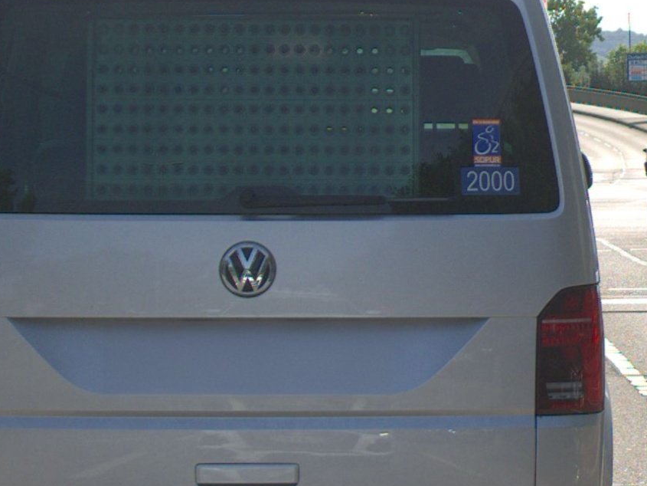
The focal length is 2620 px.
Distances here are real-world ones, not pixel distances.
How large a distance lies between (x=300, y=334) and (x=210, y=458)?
1.19ft

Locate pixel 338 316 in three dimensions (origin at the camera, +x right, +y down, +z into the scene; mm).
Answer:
(38, 180, 6480)

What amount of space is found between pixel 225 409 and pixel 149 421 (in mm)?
183

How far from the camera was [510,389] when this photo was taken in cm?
626

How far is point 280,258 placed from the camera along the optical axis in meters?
6.28

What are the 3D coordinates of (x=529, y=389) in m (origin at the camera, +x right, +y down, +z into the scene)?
(0.49, 0.35, 6.27)

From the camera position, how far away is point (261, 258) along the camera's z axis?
6.27 metres

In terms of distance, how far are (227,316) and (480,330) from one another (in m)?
0.60

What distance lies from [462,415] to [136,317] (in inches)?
31.8

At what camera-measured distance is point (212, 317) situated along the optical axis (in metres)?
6.25

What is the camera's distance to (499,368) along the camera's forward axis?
6.25 metres

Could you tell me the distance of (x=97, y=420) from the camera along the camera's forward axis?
20.6 feet

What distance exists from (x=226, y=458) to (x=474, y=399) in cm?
60

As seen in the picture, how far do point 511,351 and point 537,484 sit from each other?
322 millimetres

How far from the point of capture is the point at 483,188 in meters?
6.27

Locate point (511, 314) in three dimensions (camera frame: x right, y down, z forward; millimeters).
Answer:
(449, 170, 6246)

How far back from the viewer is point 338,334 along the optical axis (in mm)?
6286

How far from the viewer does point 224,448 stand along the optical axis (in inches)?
246
